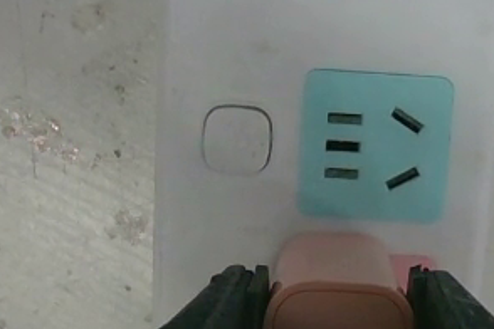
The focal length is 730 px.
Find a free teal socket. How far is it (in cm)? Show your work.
Location: (377, 116)
Edge pixels: (301, 141), (448, 151)
Apparent size = sqrt((448 - 301)^2 + (151 - 141)^2) = 147 px
Actual size: about 3.4 cm
Distance from the camera = focal length * actual size / apparent size = 730 * 3.4 / 147 = 16.9 cm
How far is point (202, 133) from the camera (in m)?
0.16
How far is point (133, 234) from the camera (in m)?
0.20
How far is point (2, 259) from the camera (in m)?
0.20
